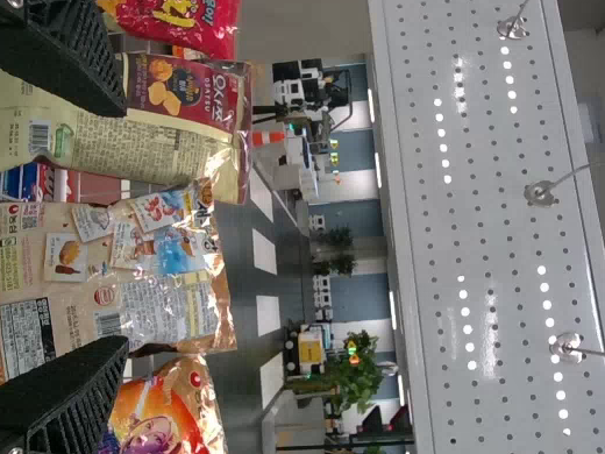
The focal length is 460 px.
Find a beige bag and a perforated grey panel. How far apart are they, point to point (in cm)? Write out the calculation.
Beige bag: at (106, 279), depth ≈ 37.9 cm
Perforated grey panel: at (489, 227), depth ≈ 43.0 cm
Gap across the image ≈ 34.0 cm
Depth gap = 43.0 − 37.9 = 5.1 cm
Total distance = √(gap across the image² + depth gap²) = √(34.0² + 5.1²) = 34.4 cm
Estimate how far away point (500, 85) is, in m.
0.448
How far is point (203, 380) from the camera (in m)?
0.436
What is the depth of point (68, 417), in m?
0.111
